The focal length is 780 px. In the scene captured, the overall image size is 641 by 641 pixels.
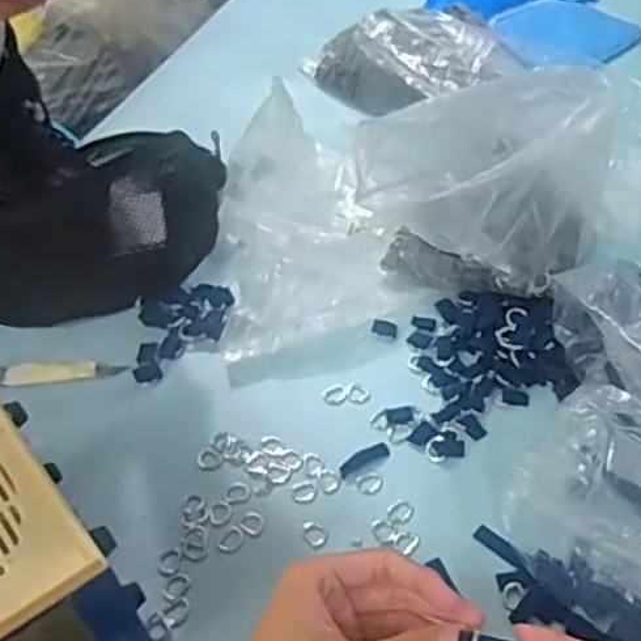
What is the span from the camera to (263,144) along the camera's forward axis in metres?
0.787

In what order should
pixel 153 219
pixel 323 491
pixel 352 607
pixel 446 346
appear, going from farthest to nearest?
pixel 153 219, pixel 446 346, pixel 323 491, pixel 352 607

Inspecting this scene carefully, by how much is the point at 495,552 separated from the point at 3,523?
11.82 inches

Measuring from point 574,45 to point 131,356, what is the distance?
700mm

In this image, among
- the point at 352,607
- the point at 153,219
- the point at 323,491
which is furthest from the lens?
the point at 153,219

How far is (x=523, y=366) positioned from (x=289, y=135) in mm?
337

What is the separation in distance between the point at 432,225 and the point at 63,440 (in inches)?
12.62

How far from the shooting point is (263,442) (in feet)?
2.019

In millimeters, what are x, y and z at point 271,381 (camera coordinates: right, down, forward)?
(-36, 50, 654)

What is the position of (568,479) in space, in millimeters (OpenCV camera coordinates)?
(161, 103, 487)

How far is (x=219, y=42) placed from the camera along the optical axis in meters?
1.055

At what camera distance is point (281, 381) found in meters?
0.653

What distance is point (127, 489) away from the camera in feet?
1.965

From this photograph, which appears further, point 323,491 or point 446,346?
point 446,346

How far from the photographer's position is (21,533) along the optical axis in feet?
1.457

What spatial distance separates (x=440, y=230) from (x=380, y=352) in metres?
0.125

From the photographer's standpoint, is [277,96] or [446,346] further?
[277,96]

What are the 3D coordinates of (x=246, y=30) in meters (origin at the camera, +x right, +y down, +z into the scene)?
(-0.091, -0.386, 1.091)

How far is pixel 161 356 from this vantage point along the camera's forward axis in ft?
2.233

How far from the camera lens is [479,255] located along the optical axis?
2.095 feet

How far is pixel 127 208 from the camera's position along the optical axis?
0.719m

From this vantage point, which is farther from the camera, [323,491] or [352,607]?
[323,491]

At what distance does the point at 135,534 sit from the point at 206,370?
5.90 inches
